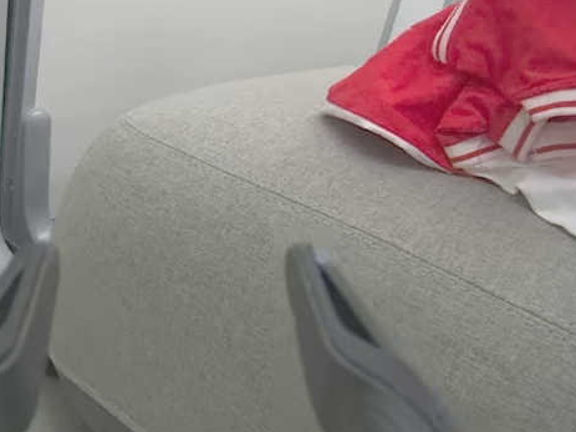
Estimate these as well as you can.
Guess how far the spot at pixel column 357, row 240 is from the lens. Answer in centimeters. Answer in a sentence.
The distance from the camera to the spot at pixel column 357, row 240 is 34.9 cm.
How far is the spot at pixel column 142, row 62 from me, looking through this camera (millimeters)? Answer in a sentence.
The spot at pixel column 142, row 62 has a depth from the camera of 809 mm.
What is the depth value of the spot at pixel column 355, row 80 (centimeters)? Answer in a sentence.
Along the camera's viewing axis, the spot at pixel column 355, row 80 is 42.0 cm out.
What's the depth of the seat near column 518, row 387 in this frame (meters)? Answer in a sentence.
The camera sees the seat near column 518, row 387 at a depth of 0.304 m.
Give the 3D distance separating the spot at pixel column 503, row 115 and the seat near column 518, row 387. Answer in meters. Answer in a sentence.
The straight-line distance between the spot at pixel column 503, row 115 and the seat near column 518, row 387 is 0.160 m.
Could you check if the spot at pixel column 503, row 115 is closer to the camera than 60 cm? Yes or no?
yes
